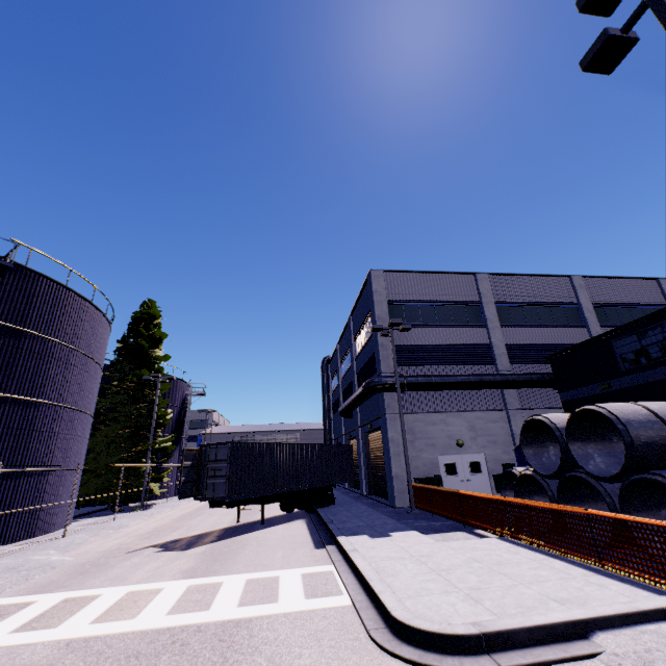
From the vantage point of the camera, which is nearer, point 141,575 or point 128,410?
point 141,575

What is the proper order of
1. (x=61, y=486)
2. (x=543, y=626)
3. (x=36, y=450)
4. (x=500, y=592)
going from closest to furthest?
(x=543, y=626) → (x=500, y=592) → (x=36, y=450) → (x=61, y=486)

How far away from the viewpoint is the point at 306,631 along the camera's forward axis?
575 cm

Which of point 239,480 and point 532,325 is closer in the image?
point 239,480

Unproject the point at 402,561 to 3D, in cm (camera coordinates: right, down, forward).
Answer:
(175, 576, 840)

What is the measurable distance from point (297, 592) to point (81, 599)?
16.7ft

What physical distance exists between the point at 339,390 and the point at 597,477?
28.3 metres

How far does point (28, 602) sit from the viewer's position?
783cm

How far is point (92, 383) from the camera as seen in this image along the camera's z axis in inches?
801

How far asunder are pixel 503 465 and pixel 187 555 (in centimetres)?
1740

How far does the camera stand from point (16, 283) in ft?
51.8

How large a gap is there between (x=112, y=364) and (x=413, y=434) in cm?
2527

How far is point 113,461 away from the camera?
25.7m

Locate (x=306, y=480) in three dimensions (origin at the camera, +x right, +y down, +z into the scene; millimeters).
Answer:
(-1489, 8263, 18688)

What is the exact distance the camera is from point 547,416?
11008 millimetres

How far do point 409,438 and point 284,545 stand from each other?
1027 cm

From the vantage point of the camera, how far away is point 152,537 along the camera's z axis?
48.2ft

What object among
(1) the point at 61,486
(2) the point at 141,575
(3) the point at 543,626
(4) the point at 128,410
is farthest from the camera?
(4) the point at 128,410

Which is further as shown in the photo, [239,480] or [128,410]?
[128,410]

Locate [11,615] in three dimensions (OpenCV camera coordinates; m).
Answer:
(-6.85, 6.03, 7.11)

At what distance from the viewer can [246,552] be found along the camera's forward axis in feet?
37.0

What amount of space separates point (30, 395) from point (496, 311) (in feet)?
91.5

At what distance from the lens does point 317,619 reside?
20.2 feet
